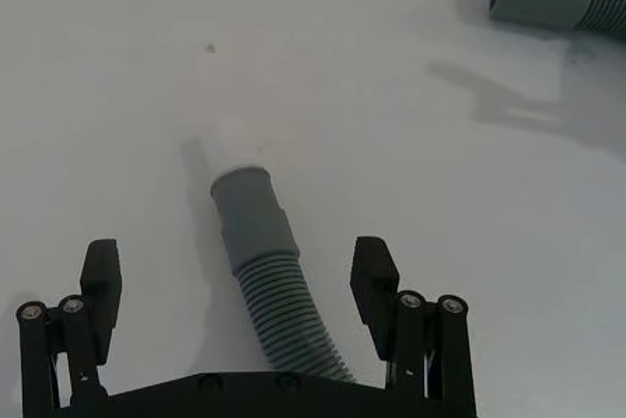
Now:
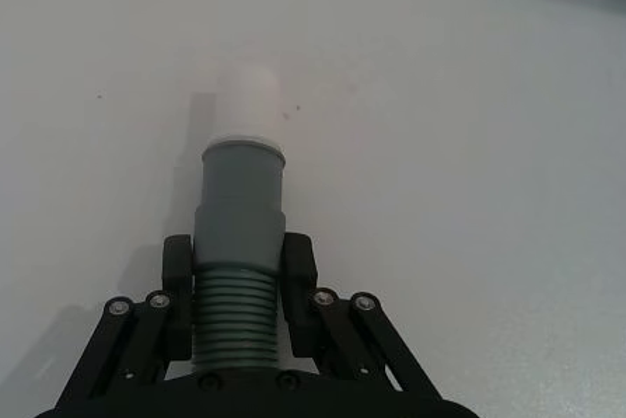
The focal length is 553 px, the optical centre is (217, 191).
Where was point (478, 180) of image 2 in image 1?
[404, 196]
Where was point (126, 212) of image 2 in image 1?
[139, 222]
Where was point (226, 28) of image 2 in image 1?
[212, 85]
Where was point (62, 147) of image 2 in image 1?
[89, 175]
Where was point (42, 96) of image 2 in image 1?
[73, 136]
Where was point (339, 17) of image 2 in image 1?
[298, 76]
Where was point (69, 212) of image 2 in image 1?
[95, 222]
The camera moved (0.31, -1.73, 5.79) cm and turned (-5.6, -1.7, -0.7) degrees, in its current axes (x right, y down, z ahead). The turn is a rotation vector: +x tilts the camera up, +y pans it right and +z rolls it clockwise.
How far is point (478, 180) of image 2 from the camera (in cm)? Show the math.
Same point in image 1: (404, 196)
Lens distortion: small
Without the rotation = (404, 196) rotated by (5.6, 1.7, 0.7) degrees = (423, 144)
Shift in x = 423 - 478 = -55 px
Pixels from centre = 423 - 217 = 206 px
Depth = (focal length · move right - pixels from centre · move ahead) / shift = (553 · 0.31 - 206 · 5.79) / (-55) = (171.43 - 1192.74) / (-55) = -1021.31 / (-55) = 18.6 cm
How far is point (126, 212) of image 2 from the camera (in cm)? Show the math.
Same point in image 1: (139, 222)
Lens distortion: small
Without the rotation = (139, 222) rotated by (5.6, 1.7, 0.7) degrees = (156, 167)
Shift in y = 167 - 212 = -45 px
Pixels from centre = 167 - 191 = -24 px
Depth = (focal length · move down - pixels from centre · move ahead) / shift = (553 · (-1.73) - (-24) · 5.79) / (-45) = (-956.69 - (-138.96)) / (-45) = -817.73 / (-45) = 18.2 cm
